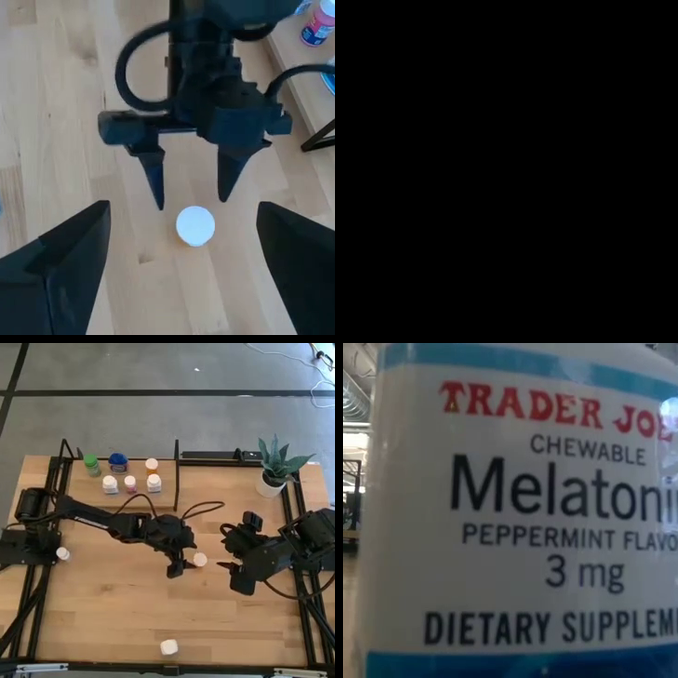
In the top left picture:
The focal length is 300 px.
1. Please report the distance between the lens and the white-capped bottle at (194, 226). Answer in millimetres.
358 millimetres.
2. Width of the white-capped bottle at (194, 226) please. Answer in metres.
Maybe 0.047 metres.
